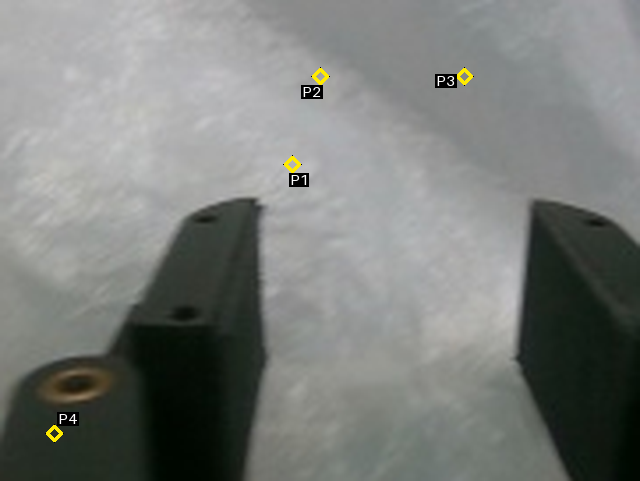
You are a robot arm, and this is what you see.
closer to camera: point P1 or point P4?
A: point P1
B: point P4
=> B
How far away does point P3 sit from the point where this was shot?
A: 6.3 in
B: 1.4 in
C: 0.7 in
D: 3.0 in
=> A
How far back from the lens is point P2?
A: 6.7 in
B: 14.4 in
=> A
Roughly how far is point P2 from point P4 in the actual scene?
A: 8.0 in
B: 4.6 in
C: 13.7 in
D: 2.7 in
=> B
